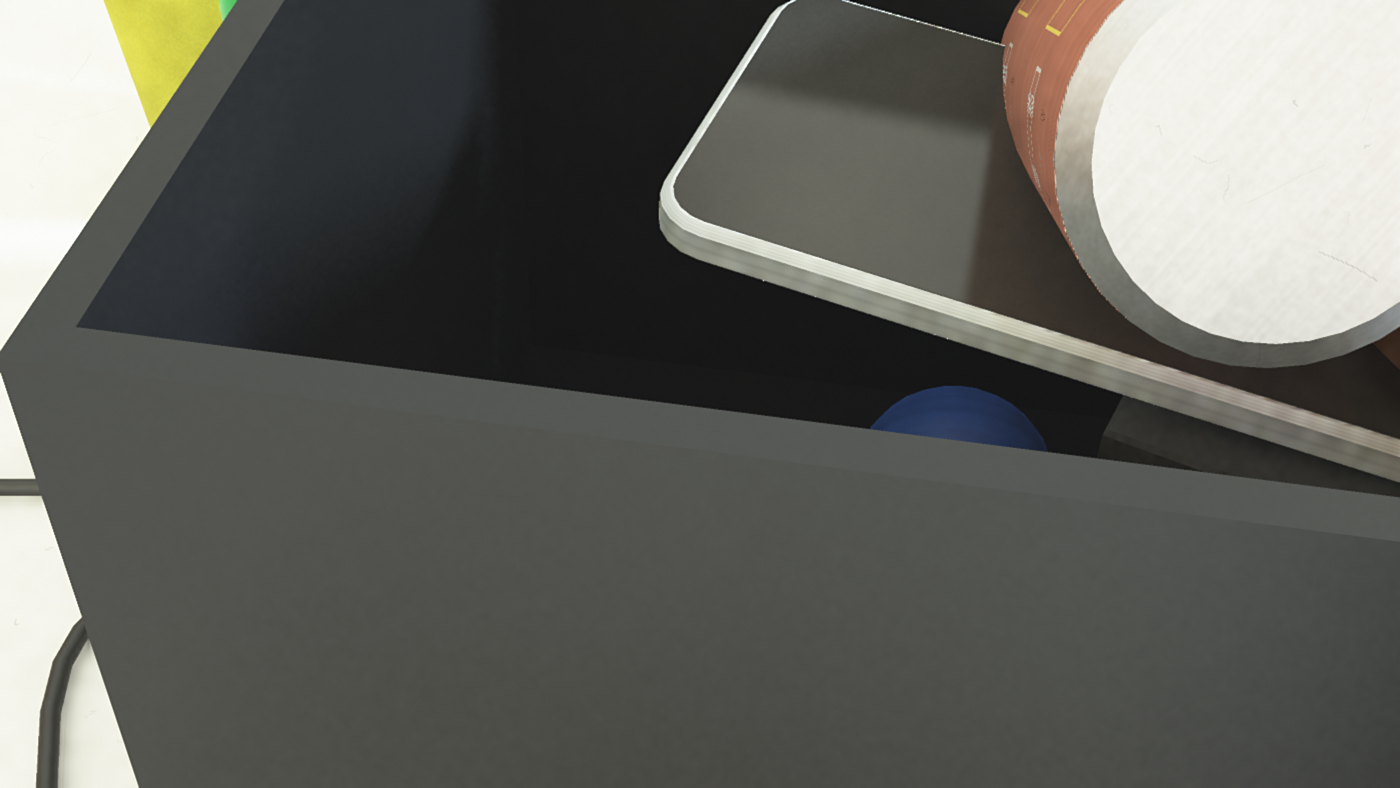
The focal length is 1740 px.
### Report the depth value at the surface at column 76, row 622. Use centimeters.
About 36.5 cm

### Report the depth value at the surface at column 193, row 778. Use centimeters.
About 22.8 cm

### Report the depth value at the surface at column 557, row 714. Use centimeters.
About 20.6 cm

